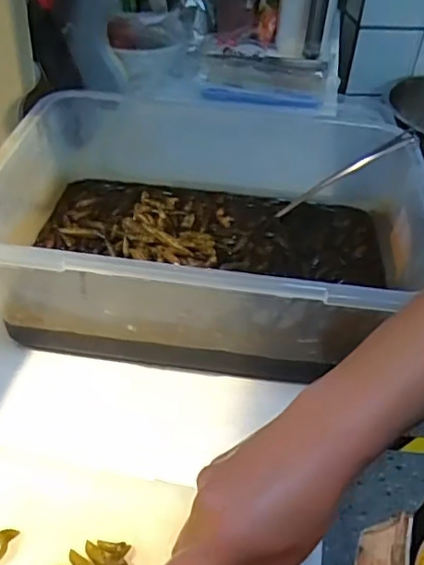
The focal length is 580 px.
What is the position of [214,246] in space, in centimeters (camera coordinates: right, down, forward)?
(0.3, -3.8, 61.3)

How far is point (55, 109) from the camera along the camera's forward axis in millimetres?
620

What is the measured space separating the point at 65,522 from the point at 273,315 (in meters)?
0.221

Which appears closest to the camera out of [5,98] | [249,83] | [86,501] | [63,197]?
[86,501]

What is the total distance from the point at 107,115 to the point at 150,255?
18.1 cm

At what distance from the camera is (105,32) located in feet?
2.709

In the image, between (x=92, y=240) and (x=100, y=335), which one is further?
(x=92, y=240)

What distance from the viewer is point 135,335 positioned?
517mm

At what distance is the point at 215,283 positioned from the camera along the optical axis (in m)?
0.438

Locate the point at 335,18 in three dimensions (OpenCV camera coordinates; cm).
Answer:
(27.0, -57.6, 126.9)

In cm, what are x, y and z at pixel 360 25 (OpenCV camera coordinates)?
(32.4, -56.0, 126.8)

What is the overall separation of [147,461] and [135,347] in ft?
0.362

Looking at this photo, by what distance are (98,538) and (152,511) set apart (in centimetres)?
4.2

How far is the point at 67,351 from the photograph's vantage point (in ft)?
1.778

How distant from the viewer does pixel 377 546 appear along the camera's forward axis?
1.017 feet

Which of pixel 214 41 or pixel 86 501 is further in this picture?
pixel 214 41

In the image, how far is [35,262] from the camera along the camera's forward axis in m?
0.439

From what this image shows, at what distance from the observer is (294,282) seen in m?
0.436

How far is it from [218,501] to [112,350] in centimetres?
25.1

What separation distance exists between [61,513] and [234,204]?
402 millimetres

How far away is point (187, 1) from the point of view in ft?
3.308

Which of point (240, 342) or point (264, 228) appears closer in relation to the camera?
point (240, 342)

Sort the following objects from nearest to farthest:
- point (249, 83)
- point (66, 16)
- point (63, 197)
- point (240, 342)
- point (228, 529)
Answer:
point (228, 529)
point (240, 342)
point (63, 197)
point (66, 16)
point (249, 83)
